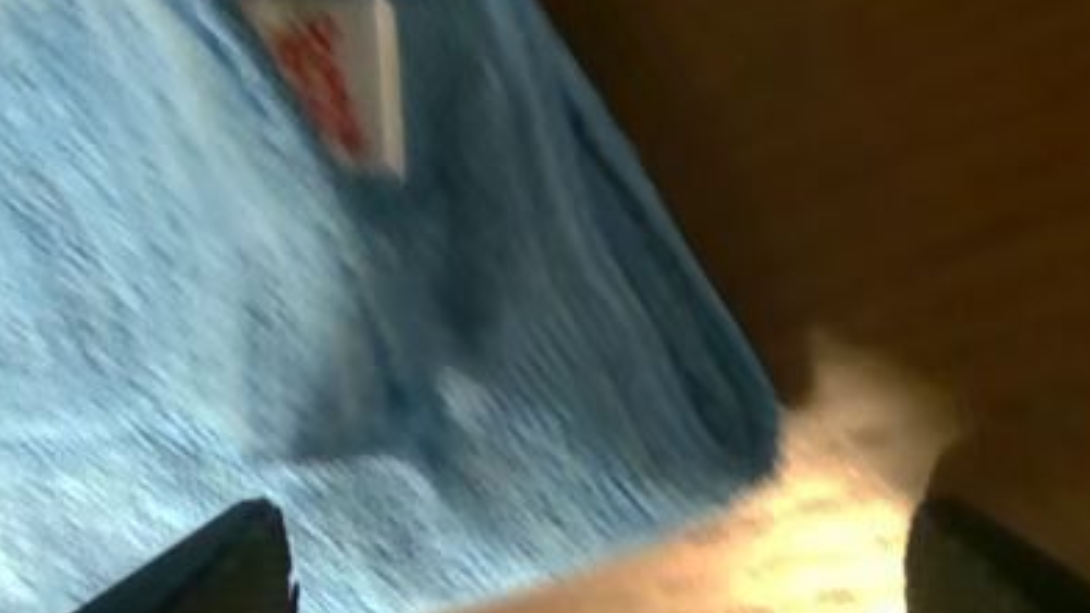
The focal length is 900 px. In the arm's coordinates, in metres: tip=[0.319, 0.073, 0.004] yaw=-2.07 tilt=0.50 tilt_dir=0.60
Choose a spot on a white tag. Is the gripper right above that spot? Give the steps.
White tag: at (328, 31)
Going straight down, the gripper lands at: (635, 514)
Offset right in the picture ≈ -0.040 m
Offset up in the picture ≈ 0.055 m
Picture right, in the arm's axes = (cos(yaw), sin(yaw)) = (cos(-2.07), sin(-2.07)) = (-0.479, -0.878)
Picture up, in the arm's axes = (-sin(yaw), cos(yaw)) = (0.878, -0.479)
Move = offset right × picture right + offset up × picture up = -0.040 × (-0.479, -0.878) + 0.055 × (0.878, -0.479) = (0.067, 0.009) m
Goal = tip + move = (0.319, 0.073) + (0.067, 0.009) = (0.386, 0.082) m
Length of the move = √(0.067² + 0.009²) = 0.068 m
Lined up (within 0.02 m)? 0.068 ≥ 0.02, so no
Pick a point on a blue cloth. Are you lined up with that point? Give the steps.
Blue cloth: at (87, 323)
Going straight down, the gripper lands at: (635, 514)
Offset right in the picture ≈ -0.095 m
Offset up in the picture ≈ 0.010 m
Picture right, in the arm's axes = (cos(yaw), sin(yaw)) = (cos(-2.07), sin(-2.07)) = (-0.479, -0.878)
Picture up, in the arm's axes = (-sin(yaw), cos(yaw)) = (0.878, -0.479)
Move = offset right × picture right + offset up × picture up = -0.095 × (-0.479, -0.878) + 0.010 × (0.878, -0.479) = (0.054, 0.079) m
Goal = tip + move = (0.319, 0.073) + (0.054, 0.079) = (0.373, 0.152) m
Length of the move = √(0.054² + 0.079²) = 0.096 m
Lined up (within 0.02 m)? 0.096 ≥ 0.02, so no
